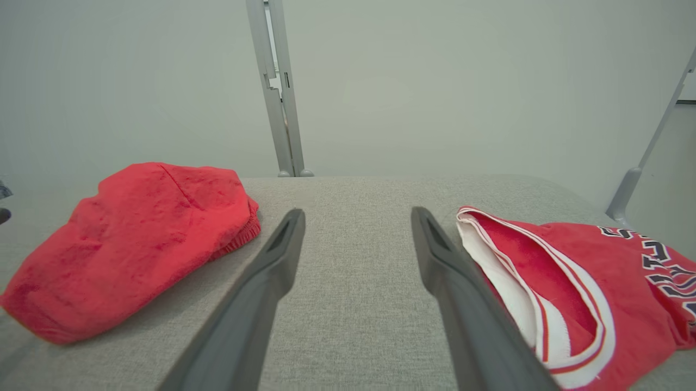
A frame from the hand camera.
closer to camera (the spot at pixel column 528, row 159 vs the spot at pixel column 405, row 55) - The spot at pixel column 405, row 55.
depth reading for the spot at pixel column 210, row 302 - 0.235 m.
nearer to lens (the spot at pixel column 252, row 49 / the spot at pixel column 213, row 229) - The spot at pixel column 213, row 229.
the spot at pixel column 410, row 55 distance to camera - 0.622 m.
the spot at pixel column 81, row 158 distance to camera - 0.790 m.
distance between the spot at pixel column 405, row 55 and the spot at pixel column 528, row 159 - 0.441 m.
